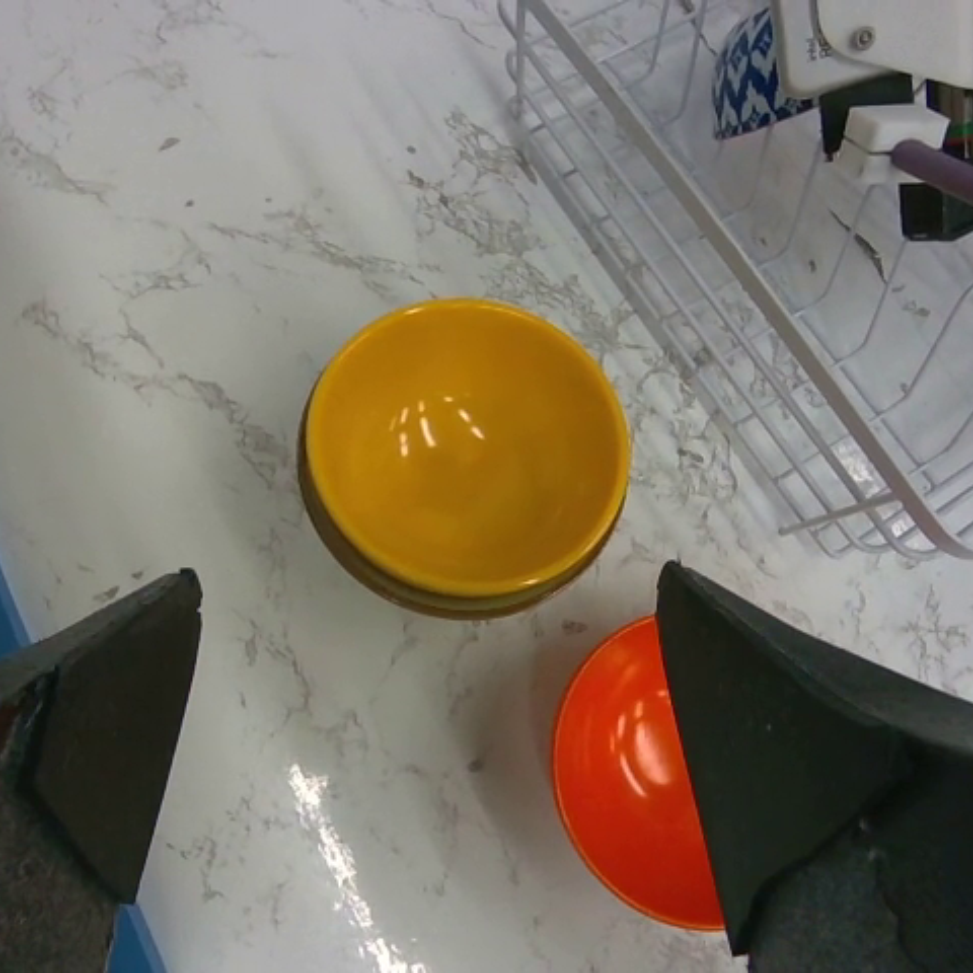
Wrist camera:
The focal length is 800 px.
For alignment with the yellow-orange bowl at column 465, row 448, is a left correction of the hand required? No
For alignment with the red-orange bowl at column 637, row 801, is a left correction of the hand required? No
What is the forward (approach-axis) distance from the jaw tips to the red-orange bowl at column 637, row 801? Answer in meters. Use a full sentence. The forward offset of the red-orange bowl at column 637, row 801 from the gripper's fingertips along the tool axis is 0.023 m.
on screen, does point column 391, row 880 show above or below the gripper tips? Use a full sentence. Point column 391, row 880 appears below the gripper tips in the photo.
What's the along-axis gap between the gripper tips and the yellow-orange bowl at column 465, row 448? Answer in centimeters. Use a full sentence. Counting only the direction the gripper points, the yellow-orange bowl at column 465, row 448 is ahead of the jaw tips by 12.6 cm.
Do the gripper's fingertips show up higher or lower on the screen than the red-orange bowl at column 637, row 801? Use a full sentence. The gripper's fingertips are higher in the photo.
